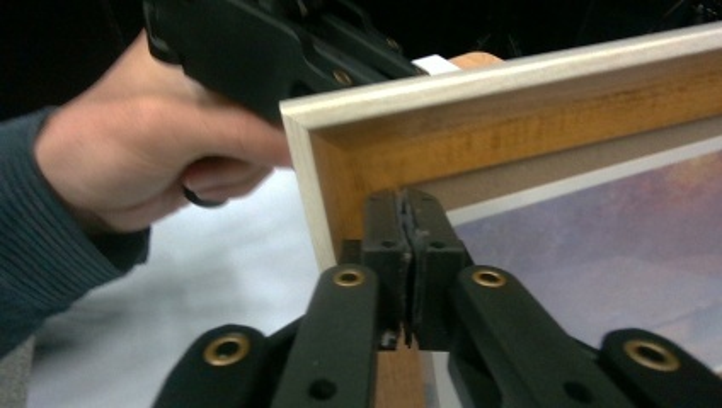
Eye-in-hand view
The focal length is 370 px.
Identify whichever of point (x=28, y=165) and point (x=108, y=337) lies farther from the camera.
Of point (x=28, y=165) and point (x=108, y=337), the one with the larger depth is point (x=108, y=337).
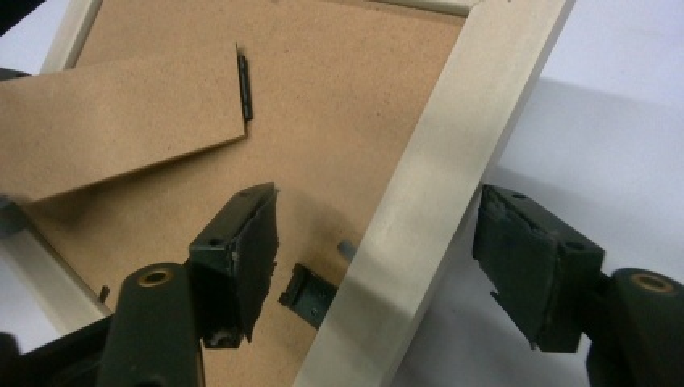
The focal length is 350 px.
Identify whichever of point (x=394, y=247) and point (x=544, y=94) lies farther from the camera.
Of point (x=394, y=247) and point (x=544, y=94), the one with the larger depth is point (x=544, y=94).
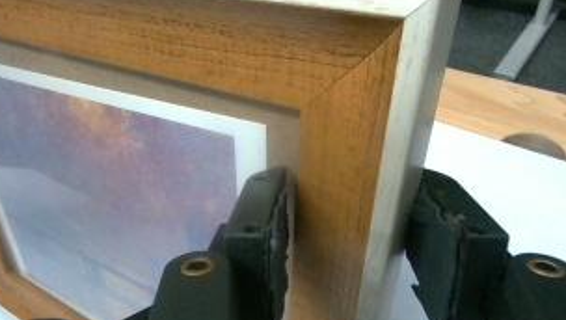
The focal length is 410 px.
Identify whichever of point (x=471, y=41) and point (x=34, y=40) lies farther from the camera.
Of point (x=471, y=41) and point (x=34, y=40), the one with the larger depth is point (x=471, y=41).
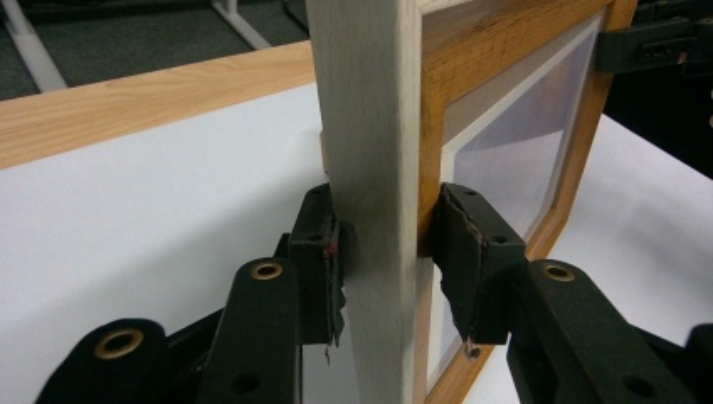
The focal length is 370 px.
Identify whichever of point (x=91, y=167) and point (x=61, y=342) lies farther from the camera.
Of point (x=91, y=167) and point (x=61, y=342), the one with the larger depth is point (x=91, y=167).
